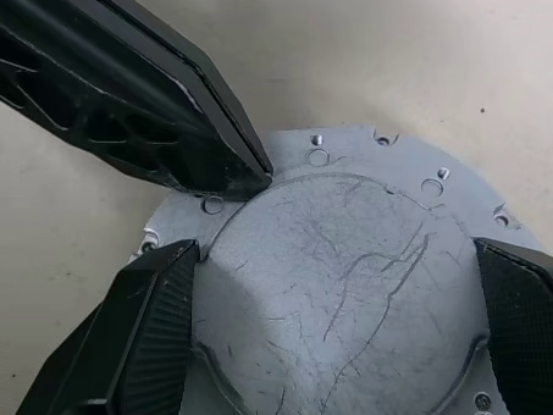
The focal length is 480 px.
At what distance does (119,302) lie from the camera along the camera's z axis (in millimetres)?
70

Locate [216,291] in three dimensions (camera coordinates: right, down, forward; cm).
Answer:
(-1.2, 1.6, 9.5)

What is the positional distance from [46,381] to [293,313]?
45 millimetres

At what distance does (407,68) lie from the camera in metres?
0.164

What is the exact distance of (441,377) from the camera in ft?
0.283

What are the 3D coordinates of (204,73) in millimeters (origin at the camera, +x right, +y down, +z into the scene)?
(-14, -26, 95)

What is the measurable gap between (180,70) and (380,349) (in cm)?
6.3

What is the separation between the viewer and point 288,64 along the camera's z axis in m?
0.163

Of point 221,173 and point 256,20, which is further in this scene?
point 256,20

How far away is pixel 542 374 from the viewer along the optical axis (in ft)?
0.233

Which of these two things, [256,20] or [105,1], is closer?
[105,1]

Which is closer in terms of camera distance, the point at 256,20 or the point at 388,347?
the point at 388,347

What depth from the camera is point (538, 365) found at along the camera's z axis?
72mm

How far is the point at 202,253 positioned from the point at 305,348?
2.9 centimetres

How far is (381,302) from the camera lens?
0.302 ft

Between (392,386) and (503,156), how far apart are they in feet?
0.320

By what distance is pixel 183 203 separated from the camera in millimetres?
107

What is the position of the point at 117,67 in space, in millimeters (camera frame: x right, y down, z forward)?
(-27, -24, 81)

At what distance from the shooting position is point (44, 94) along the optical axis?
0.085 meters

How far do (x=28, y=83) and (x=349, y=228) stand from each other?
0.066m

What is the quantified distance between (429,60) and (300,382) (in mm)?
125
